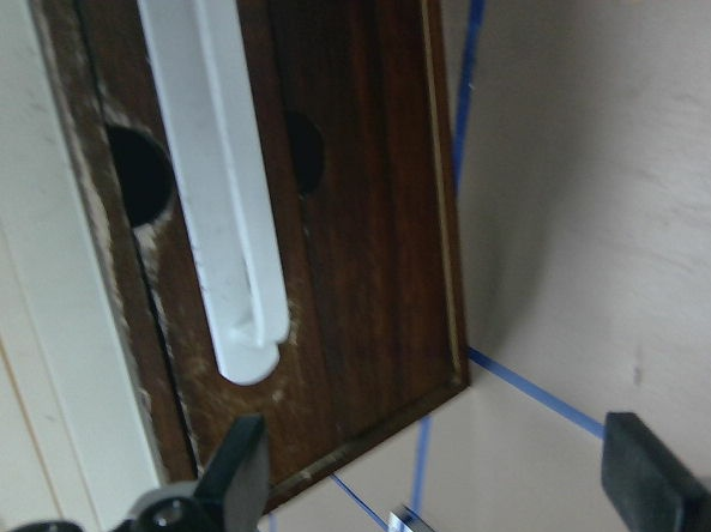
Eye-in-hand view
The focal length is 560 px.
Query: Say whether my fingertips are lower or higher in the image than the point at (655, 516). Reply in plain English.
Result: In the image, the fingertips appear higher than the point at (655, 516).
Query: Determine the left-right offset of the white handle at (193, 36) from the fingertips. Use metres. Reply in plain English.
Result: To line the gripper up with the white handle at (193, 36), it needs to move 0.091 metres to the left.
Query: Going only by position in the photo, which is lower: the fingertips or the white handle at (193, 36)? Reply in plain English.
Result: In the photo, the fingertips appear lower than the white handle at (193, 36).
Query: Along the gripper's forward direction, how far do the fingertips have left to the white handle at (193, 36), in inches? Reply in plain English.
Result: The forward distance from the fingertips along the tool axis to the white handle at (193, 36) is 3.3 inches.
